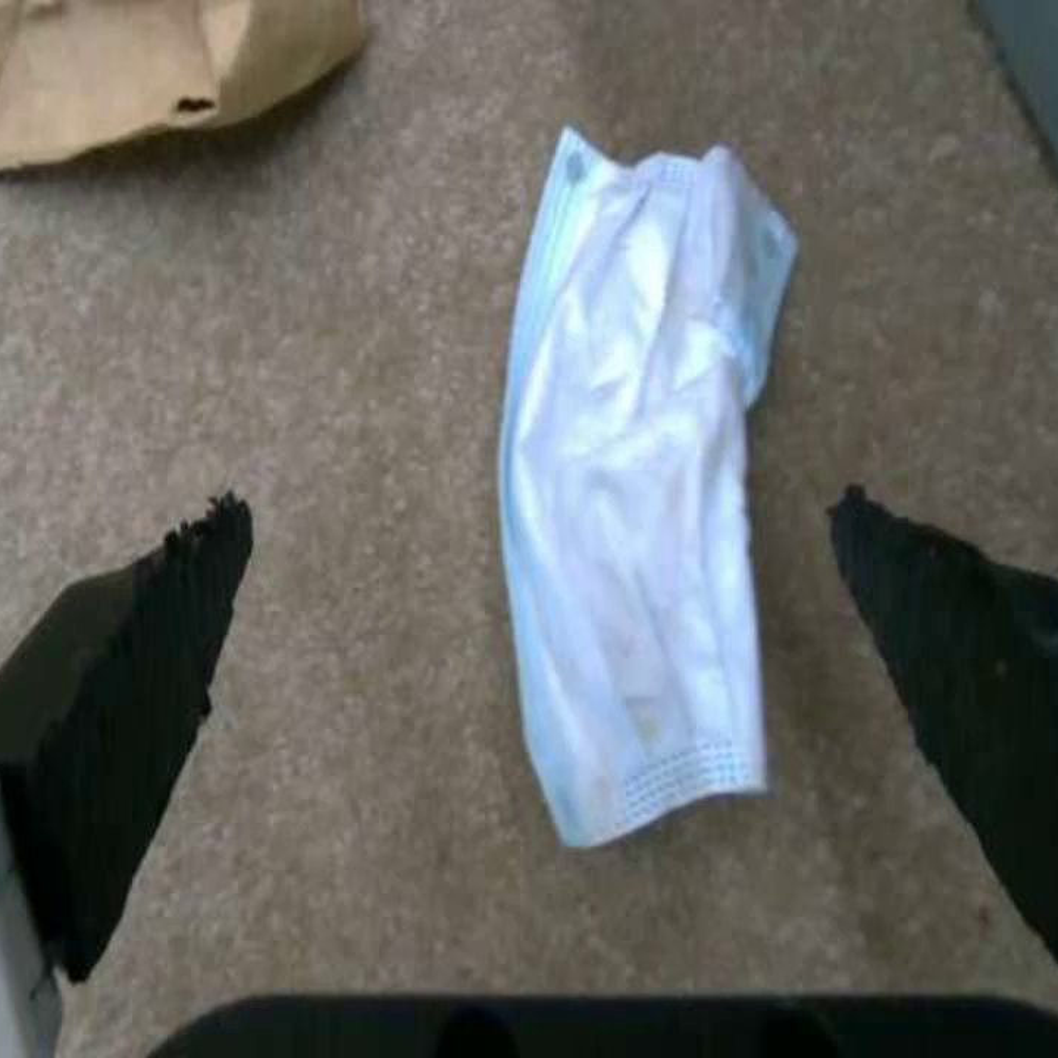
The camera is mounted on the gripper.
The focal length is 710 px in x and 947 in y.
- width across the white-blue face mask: 6.3 cm
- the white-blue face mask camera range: 17.7 cm
